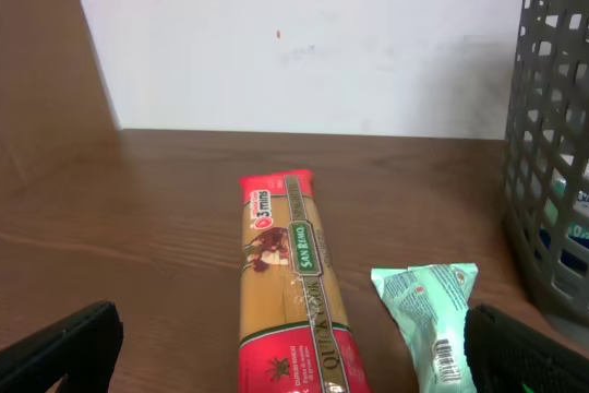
Tell me how far the end effector's fingertips are from the green packet located at [425, 290]. [millimetres] Just the number.
195
